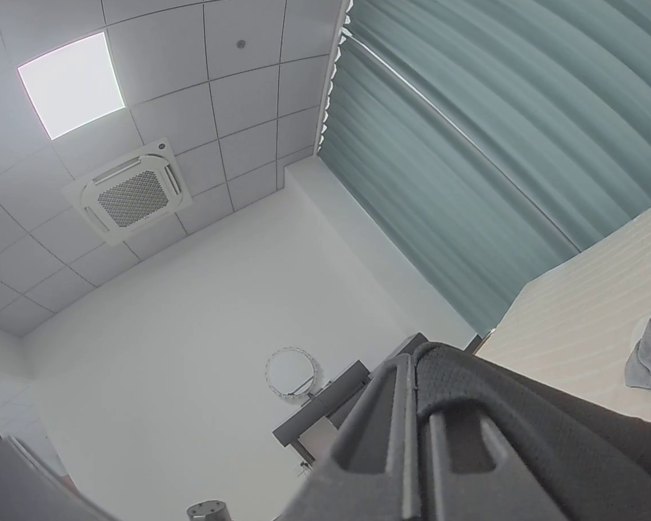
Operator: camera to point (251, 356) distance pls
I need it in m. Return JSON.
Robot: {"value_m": 2.97}
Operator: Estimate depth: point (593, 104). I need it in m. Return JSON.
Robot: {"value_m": 0.91}
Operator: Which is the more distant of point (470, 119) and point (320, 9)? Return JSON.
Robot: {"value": "point (320, 9)"}
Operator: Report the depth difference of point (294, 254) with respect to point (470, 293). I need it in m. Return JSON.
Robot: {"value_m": 0.80}
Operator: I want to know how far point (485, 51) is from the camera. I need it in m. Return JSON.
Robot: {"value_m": 1.24}
